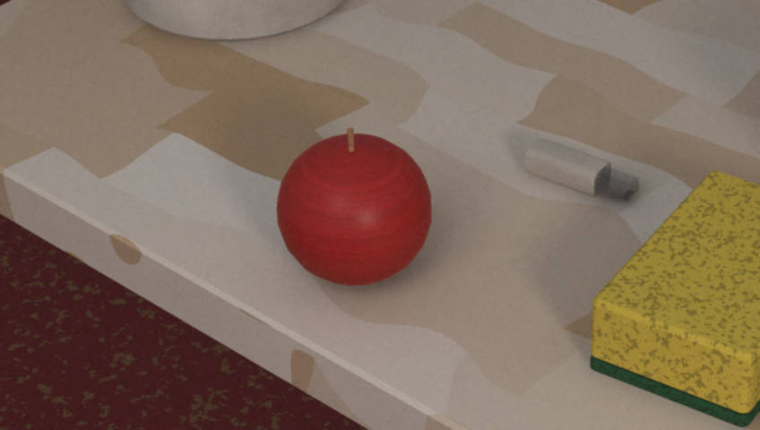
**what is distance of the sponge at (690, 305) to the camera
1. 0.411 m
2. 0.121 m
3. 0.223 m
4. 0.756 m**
4

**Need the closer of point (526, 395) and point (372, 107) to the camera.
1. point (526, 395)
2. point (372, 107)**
1

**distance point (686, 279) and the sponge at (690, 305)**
0.016 m

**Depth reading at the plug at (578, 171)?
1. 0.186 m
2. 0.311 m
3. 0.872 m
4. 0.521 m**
3

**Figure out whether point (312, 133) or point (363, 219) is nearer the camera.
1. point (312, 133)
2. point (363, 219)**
2

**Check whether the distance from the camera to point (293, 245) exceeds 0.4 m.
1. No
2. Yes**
2

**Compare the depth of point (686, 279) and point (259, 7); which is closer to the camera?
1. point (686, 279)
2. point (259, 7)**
1

